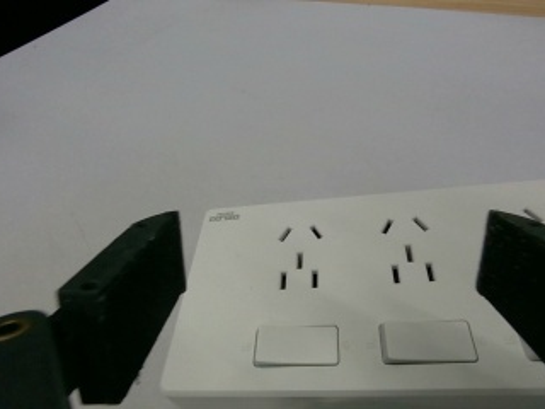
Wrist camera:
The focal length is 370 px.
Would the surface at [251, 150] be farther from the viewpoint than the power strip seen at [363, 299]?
yes
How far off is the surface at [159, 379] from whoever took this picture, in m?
0.157
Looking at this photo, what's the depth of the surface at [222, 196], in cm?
22.2
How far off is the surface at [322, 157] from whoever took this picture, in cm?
22.7
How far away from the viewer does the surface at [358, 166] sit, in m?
0.215
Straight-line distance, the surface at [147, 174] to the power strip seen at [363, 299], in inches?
6.9
